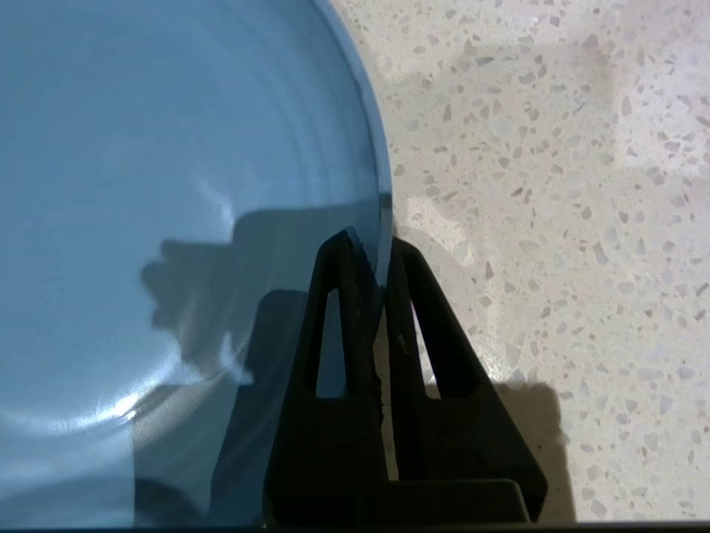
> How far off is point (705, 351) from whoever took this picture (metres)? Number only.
0.133
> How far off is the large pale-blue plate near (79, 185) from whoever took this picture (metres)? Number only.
0.149
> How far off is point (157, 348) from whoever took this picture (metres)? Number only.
0.146
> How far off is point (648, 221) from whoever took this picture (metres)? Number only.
0.139
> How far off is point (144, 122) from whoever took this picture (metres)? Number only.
0.152
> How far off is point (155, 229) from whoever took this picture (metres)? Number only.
0.149
